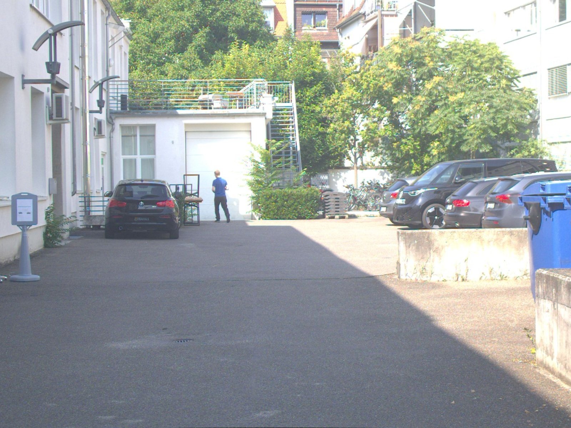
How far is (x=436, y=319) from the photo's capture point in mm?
12653

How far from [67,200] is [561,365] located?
2042cm

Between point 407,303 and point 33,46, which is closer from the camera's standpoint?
point 407,303

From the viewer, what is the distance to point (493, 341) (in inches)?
433

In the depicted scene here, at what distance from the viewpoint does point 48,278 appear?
17920mm

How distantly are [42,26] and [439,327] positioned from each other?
1317 centimetres

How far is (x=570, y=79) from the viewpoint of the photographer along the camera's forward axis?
165ft

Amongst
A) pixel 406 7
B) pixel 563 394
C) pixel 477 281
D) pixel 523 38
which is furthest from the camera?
pixel 406 7

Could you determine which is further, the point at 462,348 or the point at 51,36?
the point at 51,36

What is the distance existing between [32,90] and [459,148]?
31.7 m

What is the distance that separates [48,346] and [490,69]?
4143 cm

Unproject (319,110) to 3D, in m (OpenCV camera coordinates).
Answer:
(1.56, -4.70, 55.96)

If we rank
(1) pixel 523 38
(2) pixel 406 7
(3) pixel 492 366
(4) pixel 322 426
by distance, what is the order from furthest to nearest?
(2) pixel 406 7, (1) pixel 523 38, (3) pixel 492 366, (4) pixel 322 426

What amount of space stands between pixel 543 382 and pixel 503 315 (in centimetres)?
412

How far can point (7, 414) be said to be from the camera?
26.5 feet

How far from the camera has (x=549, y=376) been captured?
8916mm

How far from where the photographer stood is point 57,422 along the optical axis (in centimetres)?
773

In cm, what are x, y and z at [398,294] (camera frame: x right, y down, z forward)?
(138, 98, 1497)

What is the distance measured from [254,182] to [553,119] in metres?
14.1

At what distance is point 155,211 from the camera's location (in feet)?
93.8

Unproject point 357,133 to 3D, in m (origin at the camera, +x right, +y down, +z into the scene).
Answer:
(3.01, -3.34, 50.94)

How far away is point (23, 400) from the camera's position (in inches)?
339

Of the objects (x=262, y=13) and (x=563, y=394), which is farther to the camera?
(x=262, y=13)
